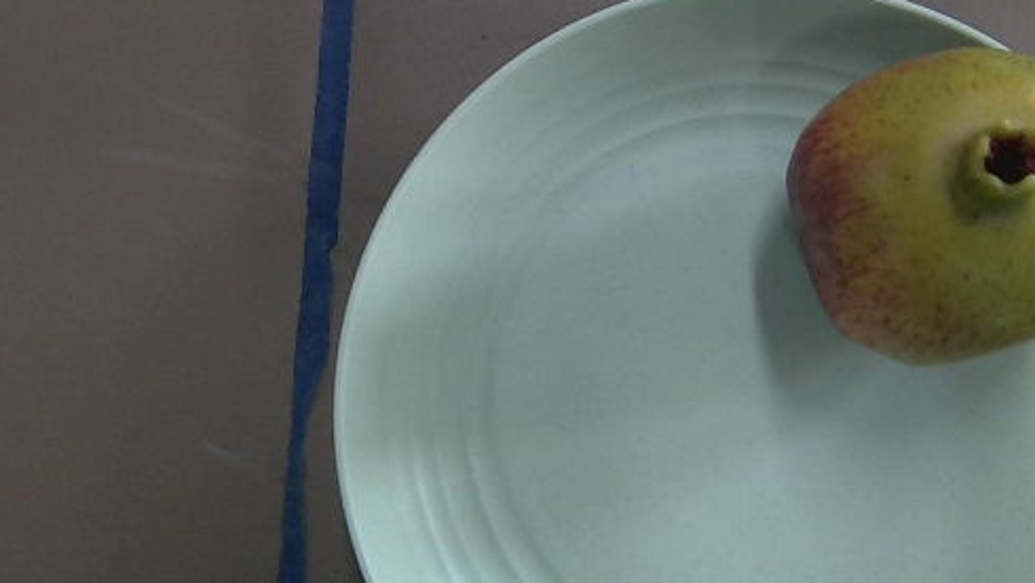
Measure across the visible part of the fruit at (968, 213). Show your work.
Actual span ~ 7.0 cm
Endpoints: (923, 55), (1006, 346)
Apparent span = sqrt((1006 - 923)**2 + (346 - 55)**2) = 303 px
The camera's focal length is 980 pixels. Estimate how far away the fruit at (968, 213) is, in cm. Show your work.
Distance from the camera = focal length * actual span / apparent span = 980 * 7.0 / 303 = 22.6 cm
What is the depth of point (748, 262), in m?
0.281
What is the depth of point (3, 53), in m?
0.313
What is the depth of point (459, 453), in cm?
27.4
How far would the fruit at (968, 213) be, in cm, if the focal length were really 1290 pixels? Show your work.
Distance from the camera = focal length * actual span / apparent span = 1290 * 7.0 / 303 = 29.8 cm
